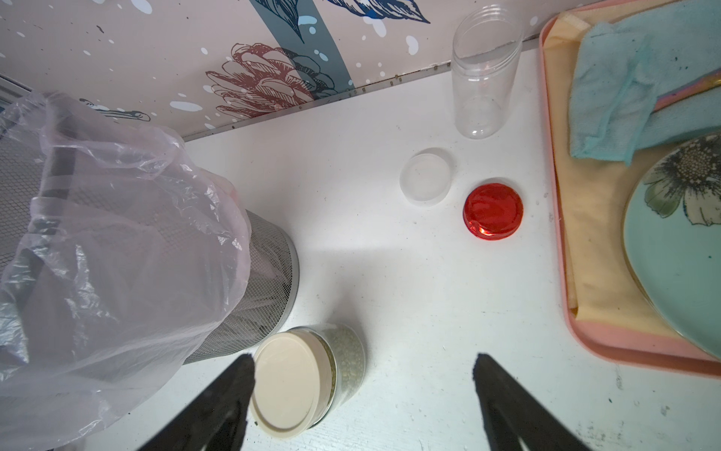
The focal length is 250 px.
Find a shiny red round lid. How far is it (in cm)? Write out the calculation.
Pixel: (494, 205)
Edges: (493, 183), (493, 239)
Span in the image = 239 - 183 = 56 px
Physical span ≈ 6.4 cm
Depth = focal length * physical span / span in the image = 250 * 6.4 / 56 = 28.6 cm
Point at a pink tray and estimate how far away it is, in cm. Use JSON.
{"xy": [619, 345], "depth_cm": 23.4}
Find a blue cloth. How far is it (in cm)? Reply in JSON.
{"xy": [644, 55], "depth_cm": 26.3}
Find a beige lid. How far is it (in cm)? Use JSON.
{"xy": [294, 376], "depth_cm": 22.6}
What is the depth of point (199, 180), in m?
0.198
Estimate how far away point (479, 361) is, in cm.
9.3
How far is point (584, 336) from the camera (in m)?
0.243
